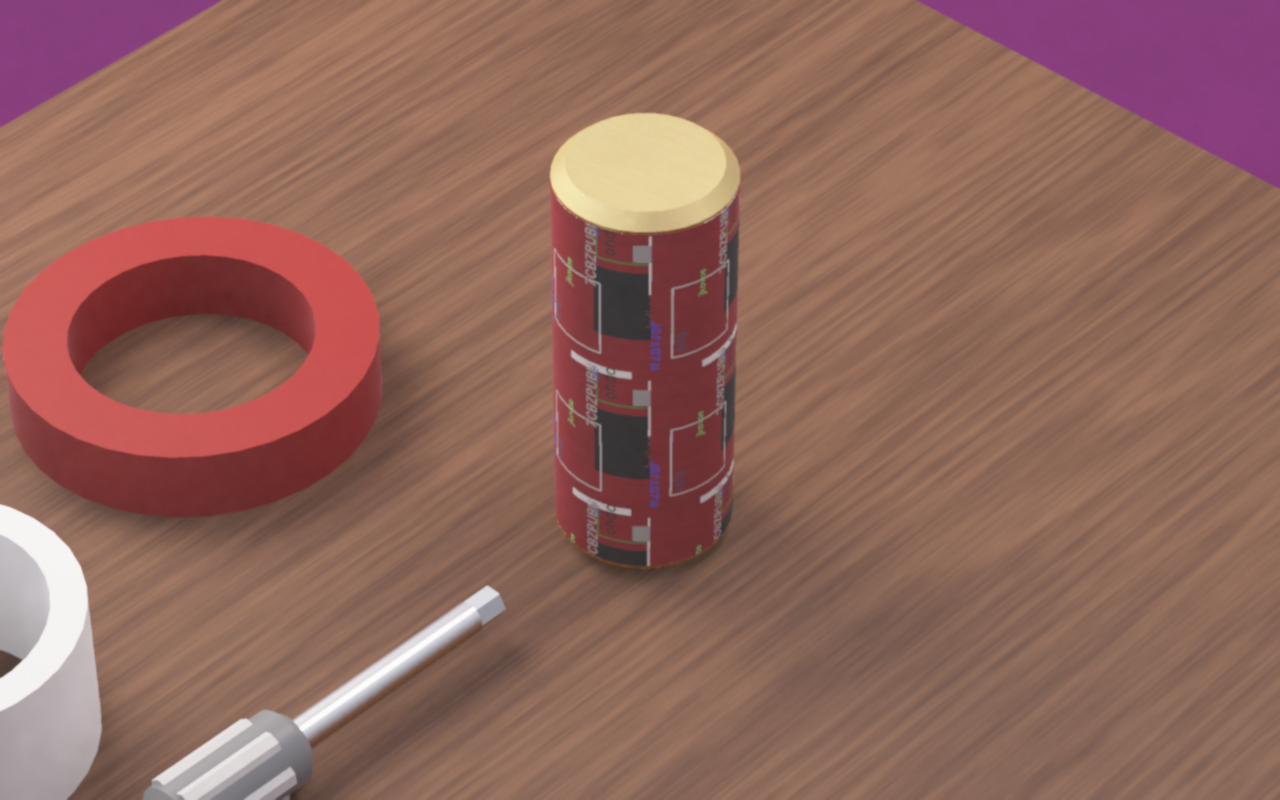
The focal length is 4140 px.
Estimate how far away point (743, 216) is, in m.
1.351
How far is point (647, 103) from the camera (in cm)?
139.7
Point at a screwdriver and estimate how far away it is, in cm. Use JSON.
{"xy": [286, 744], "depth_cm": 113.7}
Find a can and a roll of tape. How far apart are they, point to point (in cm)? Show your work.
Can: at (644, 338), depth: about 116.0 cm
Roll of tape: at (206, 445), depth: about 122.8 cm
Difference in the image plane: about 13.3 cm
Depth difference = 122.8 - 116.0 = 6.8 cm
Straight-line distance = sqrt(difference in the image plane^2 + depth difference^2) = sqrt(13.3^2 + 6.8^2) = 14.9 cm
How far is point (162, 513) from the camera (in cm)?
123.9
